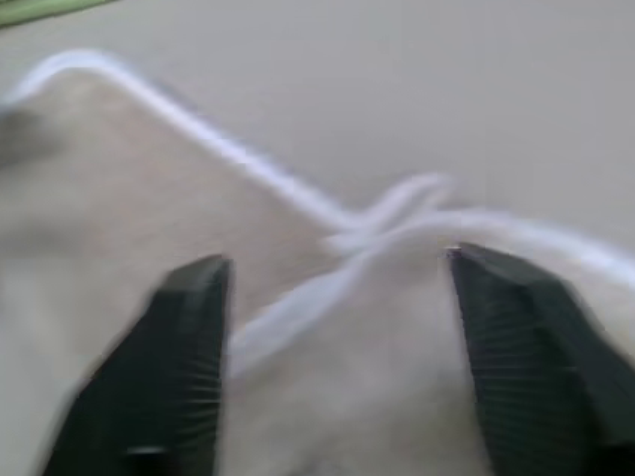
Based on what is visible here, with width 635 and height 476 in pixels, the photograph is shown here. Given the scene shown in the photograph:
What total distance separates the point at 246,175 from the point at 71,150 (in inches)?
3.71

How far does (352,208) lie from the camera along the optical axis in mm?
223

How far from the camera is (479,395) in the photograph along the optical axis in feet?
0.31

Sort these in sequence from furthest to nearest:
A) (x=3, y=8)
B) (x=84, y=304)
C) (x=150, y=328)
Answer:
(x=3, y=8) > (x=84, y=304) > (x=150, y=328)

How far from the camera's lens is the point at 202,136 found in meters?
0.27

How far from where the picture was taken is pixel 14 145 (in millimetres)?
286

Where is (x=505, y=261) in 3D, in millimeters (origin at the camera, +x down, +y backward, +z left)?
(4, -96, -30)

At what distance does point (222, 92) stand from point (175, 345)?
0.24 metres

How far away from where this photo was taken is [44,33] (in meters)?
0.38

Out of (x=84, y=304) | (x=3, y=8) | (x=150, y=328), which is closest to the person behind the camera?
(x=150, y=328)

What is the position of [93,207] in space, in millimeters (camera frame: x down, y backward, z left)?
(-13, -243, 94)

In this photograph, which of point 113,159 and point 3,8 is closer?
point 113,159

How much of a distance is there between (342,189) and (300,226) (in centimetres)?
2.4

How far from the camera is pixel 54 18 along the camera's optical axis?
15.55 inches

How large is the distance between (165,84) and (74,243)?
0.11 metres

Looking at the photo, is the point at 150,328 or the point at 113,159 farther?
the point at 113,159

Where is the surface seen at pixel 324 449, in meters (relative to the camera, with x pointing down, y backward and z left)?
(0.057, -0.161, -0.002)

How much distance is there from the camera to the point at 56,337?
0.662 feet

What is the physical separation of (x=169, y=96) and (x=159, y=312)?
241 millimetres

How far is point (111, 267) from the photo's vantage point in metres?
0.22

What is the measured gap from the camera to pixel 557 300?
78 millimetres

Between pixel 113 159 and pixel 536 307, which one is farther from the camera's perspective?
pixel 113 159
